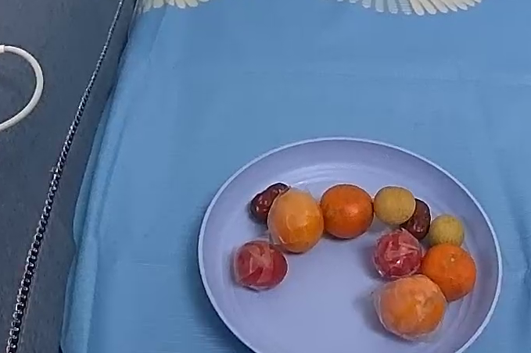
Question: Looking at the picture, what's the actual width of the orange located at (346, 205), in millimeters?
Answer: 34 millimetres

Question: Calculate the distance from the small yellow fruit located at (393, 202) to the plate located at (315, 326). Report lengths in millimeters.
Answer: 97 millimetres

